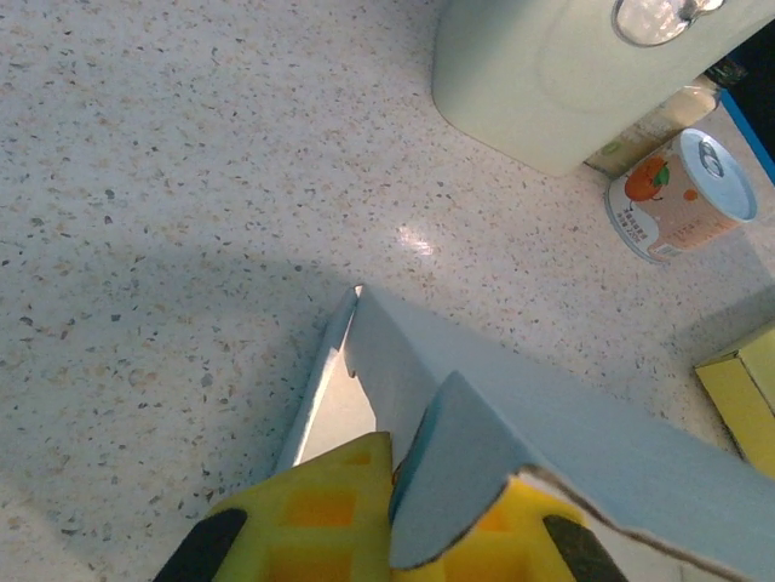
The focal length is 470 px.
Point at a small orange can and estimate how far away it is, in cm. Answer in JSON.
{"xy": [687, 193], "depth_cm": 30.3}
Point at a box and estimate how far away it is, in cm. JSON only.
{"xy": [739, 376], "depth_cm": 28.8}
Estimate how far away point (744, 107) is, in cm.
63.2
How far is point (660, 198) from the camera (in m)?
0.315
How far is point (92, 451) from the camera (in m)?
0.148
